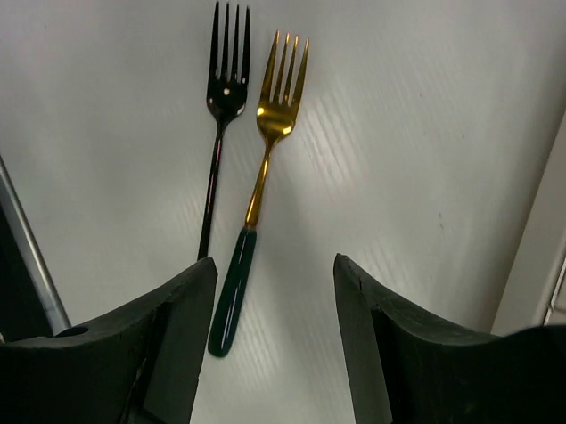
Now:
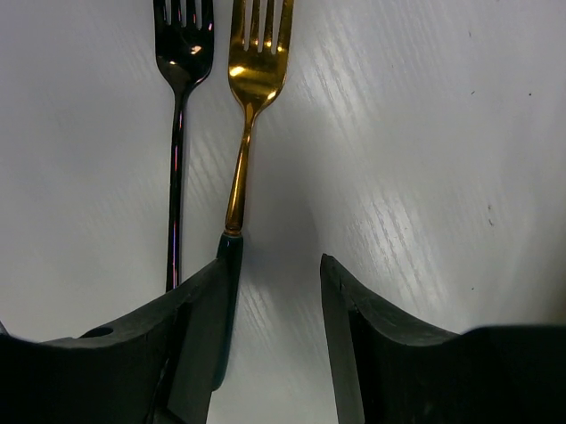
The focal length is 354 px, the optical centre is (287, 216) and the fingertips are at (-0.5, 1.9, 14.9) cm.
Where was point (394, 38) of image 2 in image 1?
[370, 95]
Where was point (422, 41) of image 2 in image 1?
[388, 98]
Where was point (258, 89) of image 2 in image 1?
[276, 125]
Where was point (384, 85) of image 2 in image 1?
[363, 126]
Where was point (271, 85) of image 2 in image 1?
[286, 123]
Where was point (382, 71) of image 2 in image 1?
[362, 116]
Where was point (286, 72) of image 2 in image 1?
[297, 114]
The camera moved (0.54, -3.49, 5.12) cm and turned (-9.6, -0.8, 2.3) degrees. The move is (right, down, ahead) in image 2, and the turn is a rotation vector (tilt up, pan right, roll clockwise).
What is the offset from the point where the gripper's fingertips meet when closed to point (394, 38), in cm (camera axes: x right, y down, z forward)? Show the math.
In image 1: (370, 95)
Lens distortion: small
Corrected for the turn = (370, 95) rotated by (9.6, 0.8, -2.3) degrees = (375, 20)
Disparity in x = 375 - 394 = -19 px
Pixels from centre = 375 - 287 = 88 px
Depth = (focal length · move right - pixels from centre · move ahead) / disparity = (354 · 0.54 - 88 · 5.12) / (-19) = (191.16 - 450.56) / (-19) = -259.4 / (-19) = 13.7 cm
Right of the camera = (x - centre x) · depth / focal length = (394 - 287) · 13.7 / 354 = 4.1 cm
Down from the camera = (y - centre y) · depth / focal length = (38 - 216) · 13.7 / 354 = -6.9 cm
Offset = (right, down, depth) - fingertips = (4.1, -6.9, 13.7) - (-0.5, 1.9, 14.9) = (4.6, -8.8, -1.2) cm
Between the fingers? no
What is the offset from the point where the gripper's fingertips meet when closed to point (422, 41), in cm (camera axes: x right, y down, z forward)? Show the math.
In image 1: (388, 98)
Lens distortion: small
Corrected for the turn = (388, 98) rotated by (9.6, 0.8, -2.3) degrees = (395, 22)
Disparity in x = 395 - 422 = -27 px
Pixels from centre = 395 - 287 = 108 px
Depth = (focal length · move right - pixels from centre · move ahead) / disparity = (354 · 0.54 - 108 · 5.12) / (-27) = (191.16 - 552.96) / (-27) = -361.8 / (-27) = 13.4 cm
Right of the camera = (x - centre x) · depth / focal length = (422 - 287) · 13.4 / 354 = 5.1 cm
Down from the camera = (y - centre y) · depth / focal length = (41 - 216) · 13.4 / 354 = -6.6 cm
Offset = (right, down, depth) - fingertips = (5.1, -6.6, 13.4) - (-0.5, 1.9, 14.9) = (5.6, -8.5, -1.5) cm
Between the fingers? no
